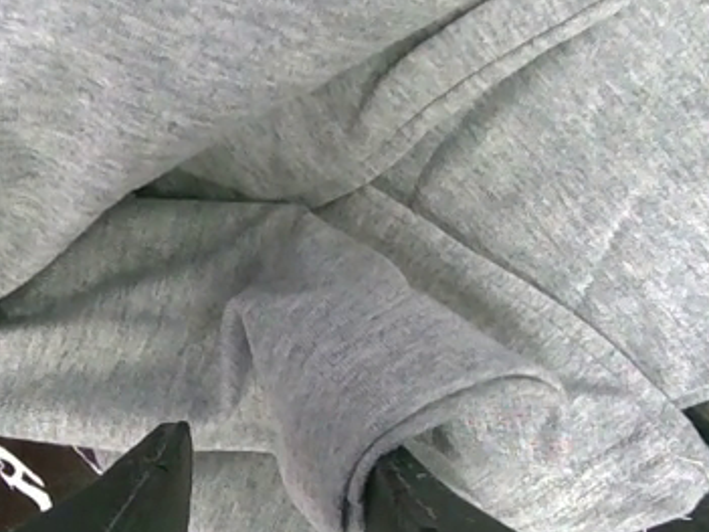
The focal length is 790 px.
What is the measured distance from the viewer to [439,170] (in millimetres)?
183

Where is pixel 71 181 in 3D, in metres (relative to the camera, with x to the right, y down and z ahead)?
(-0.051, -0.015, 0.140)

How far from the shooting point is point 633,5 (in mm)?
161

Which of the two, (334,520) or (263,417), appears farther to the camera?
(263,417)

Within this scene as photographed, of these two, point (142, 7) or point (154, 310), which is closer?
point (142, 7)

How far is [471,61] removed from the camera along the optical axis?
0.16m

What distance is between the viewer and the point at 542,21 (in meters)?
0.15

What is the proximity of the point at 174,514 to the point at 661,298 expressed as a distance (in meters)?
0.12

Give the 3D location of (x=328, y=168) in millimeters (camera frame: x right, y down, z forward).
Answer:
(-6, -20, 171)

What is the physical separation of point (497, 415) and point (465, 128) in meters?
0.06

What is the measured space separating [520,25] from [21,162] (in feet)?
0.31

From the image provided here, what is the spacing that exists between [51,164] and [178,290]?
0.144ft

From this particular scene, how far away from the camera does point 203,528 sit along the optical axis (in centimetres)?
19.3

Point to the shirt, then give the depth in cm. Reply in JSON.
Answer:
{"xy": [445, 118], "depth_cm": 17.9}

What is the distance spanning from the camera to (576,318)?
0.18m

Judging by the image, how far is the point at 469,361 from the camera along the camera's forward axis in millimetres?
145

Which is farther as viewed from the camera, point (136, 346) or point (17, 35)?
point (136, 346)

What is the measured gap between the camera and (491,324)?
0.606 ft
